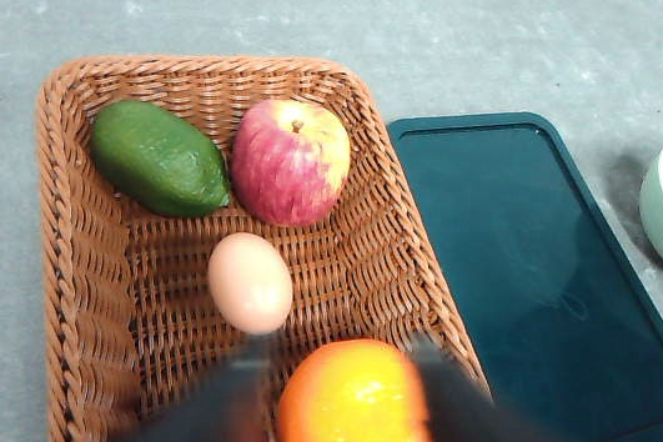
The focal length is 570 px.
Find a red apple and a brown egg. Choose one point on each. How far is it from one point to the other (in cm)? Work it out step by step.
Red apple: pixel (289, 167), depth ≈ 31.2 cm
Brown egg: pixel (250, 284), depth ≈ 29.8 cm
Gap in the image plane ≈ 6.5 cm
Depth gap = 31.2 − 29.8 = 1.4 cm
Total distance = √(gap in the image plane² + depth gap²) = √(6.5² + 1.4²) = 6.6 cm
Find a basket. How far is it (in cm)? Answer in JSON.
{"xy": [136, 330], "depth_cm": 30.9}
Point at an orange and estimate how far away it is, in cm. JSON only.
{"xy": [352, 431], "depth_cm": 25.2}
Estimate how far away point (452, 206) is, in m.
0.423
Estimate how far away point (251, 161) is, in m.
0.318
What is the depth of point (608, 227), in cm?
45.0
